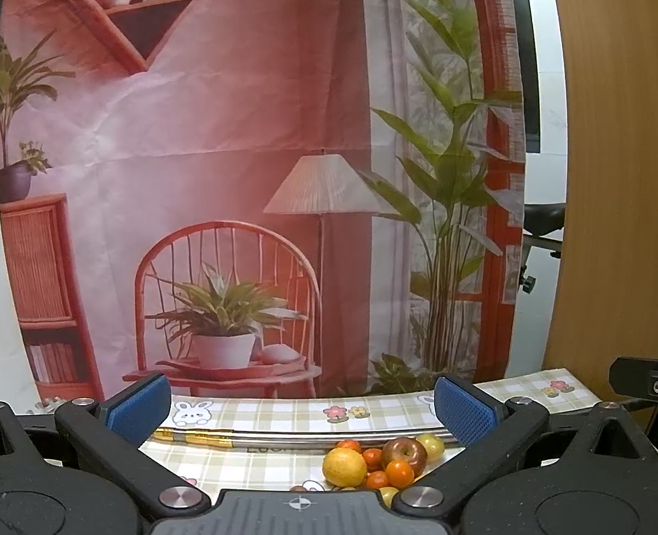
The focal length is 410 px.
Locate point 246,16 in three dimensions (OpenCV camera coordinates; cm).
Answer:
(-16.0, -51.9, 71.6)

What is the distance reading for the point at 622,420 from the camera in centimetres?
7.5

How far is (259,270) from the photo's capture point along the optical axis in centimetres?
85.3

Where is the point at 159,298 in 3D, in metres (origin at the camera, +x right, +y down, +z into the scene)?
(-0.365, 0.066, 0.831)

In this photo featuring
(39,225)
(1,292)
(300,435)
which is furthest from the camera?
(1,292)

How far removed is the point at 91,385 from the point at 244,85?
77.6 centimetres

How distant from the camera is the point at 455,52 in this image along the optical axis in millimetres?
800

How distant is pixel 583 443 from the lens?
0.069 metres

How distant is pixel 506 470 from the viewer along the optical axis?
0.233 feet

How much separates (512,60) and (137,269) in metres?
0.985

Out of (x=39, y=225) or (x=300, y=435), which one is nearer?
(x=300, y=435)

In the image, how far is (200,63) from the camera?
728mm

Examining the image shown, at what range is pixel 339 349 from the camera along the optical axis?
93.2 cm

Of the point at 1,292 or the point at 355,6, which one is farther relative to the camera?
the point at 1,292

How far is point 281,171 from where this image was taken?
2.650ft

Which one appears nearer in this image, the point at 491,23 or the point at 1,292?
the point at 491,23

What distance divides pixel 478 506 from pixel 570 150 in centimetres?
87.1

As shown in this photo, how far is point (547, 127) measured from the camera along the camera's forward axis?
126.3 cm

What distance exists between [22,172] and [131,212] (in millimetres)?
292

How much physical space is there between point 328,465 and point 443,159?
66.0 centimetres

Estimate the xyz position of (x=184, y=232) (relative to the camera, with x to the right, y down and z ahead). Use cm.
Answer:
(-29.6, -7.4, 80.7)

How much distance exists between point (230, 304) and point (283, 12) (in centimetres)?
63.3

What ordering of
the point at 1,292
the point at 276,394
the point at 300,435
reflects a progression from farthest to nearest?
the point at 1,292 → the point at 276,394 → the point at 300,435
